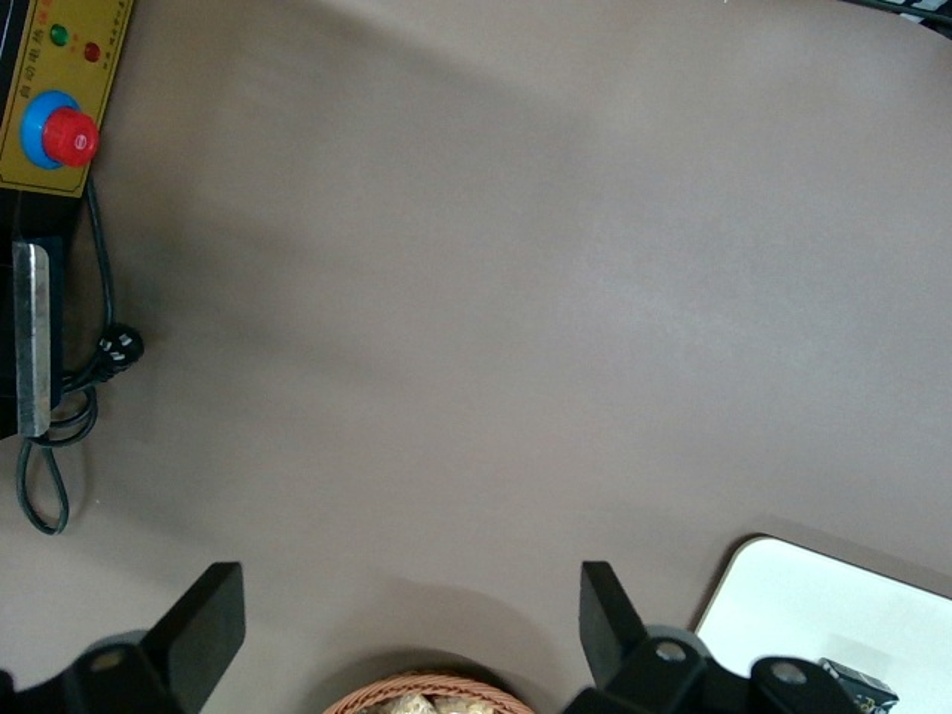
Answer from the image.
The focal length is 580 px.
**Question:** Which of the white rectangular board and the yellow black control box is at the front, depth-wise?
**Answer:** yellow black control box

